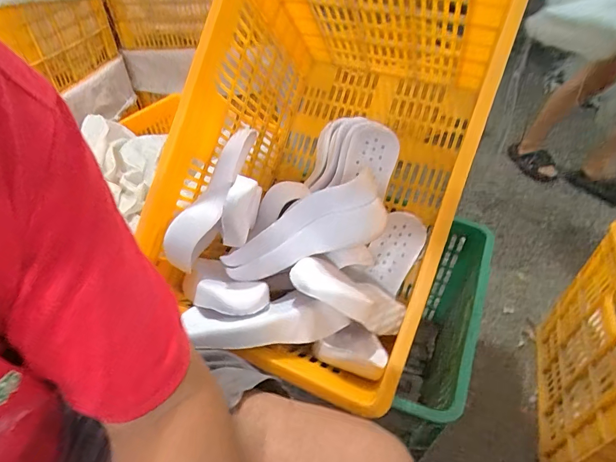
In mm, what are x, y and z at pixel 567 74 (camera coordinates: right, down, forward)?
(1132, -682, 1647)

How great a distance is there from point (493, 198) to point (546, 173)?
0.35 meters

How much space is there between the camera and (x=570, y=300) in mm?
1007

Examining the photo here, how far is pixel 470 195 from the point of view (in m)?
1.80

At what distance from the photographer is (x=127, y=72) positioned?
1.71 meters

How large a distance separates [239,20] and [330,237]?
447 millimetres

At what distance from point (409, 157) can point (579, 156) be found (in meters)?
1.88

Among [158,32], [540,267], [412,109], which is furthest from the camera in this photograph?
[158,32]

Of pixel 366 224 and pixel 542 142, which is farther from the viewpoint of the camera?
pixel 542 142

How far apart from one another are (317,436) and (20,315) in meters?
0.23

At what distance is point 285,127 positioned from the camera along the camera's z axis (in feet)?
3.50

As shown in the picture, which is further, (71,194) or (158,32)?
(158,32)

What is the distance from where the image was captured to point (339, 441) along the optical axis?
30.5 cm

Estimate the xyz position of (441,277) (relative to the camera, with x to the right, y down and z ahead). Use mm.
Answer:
(385, 134, 1086)

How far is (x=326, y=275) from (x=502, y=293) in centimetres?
94.7

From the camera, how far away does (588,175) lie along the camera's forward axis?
2.08 meters

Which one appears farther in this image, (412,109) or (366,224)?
(412,109)

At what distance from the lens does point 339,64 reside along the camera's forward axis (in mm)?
1073

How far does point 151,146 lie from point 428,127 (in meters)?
0.87

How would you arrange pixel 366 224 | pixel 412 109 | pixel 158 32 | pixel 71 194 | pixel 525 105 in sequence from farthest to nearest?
pixel 525 105 → pixel 158 32 → pixel 412 109 → pixel 366 224 → pixel 71 194

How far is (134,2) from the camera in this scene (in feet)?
5.36

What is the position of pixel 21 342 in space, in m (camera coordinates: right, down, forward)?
(-0.159, 0.062, 0.209)

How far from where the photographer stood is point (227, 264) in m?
0.66
